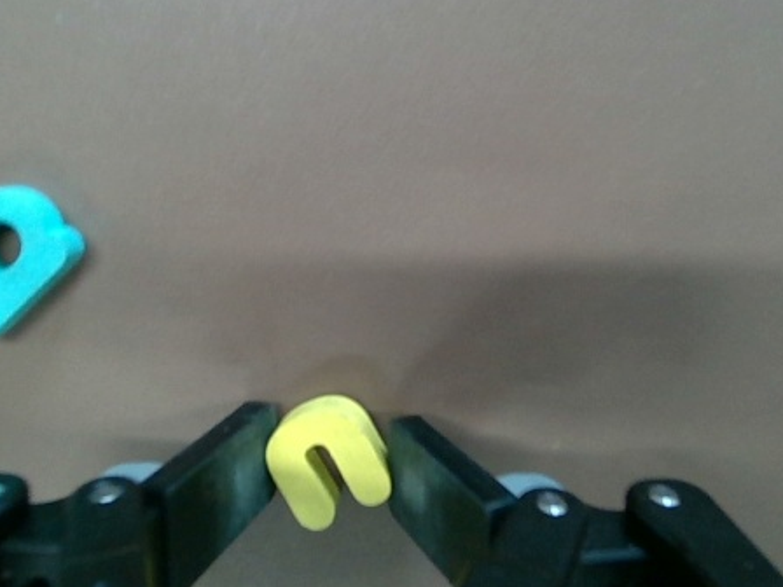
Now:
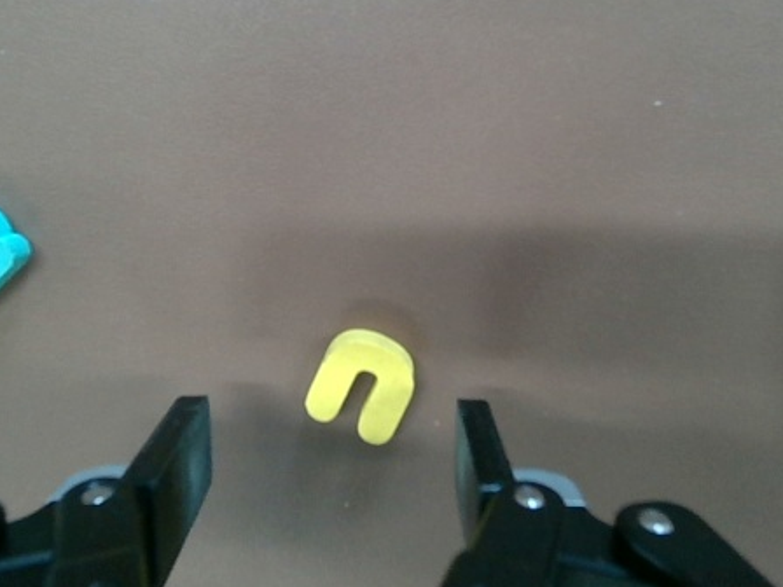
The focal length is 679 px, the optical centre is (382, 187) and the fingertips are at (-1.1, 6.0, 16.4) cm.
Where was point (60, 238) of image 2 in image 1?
[118, 232]
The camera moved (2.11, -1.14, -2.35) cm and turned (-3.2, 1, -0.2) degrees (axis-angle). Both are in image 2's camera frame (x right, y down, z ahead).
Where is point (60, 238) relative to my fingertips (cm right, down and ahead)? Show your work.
Same point in image 1: (118, 232)
Lens distortion: small
Without the rotation = (118, 232) rotated by (3.2, -1, 0.2) degrees = (105, 193)
Shift in x = 105 - 60 = 45 px
Pixels from centre = 105 - 382 = -277 px
Depth = (focal length × move right - pixels from centre × move ahead) / shift = (679 × 2.11 - (-277) × (-2.35)) / 45 = (1432.69 - 650.95) / 45 = 781.74 / 45 = 17.4 cm
Right of the camera = (x - centre x) × depth / focal length = (60 - 382) × 17.4 / 679 = -8.3 cm
Down from the camera = (y - centre y) × depth / focal length = (238 - 187) × 17.4 / 679 = 1.3 cm
Offset = (right, down, depth) - fingertips = (-8.3, 1.3, 17.4) - (-1.1, 6.0, 16.4) = (-7.2, -4.7, 1.0) cm
Between the fingers? no
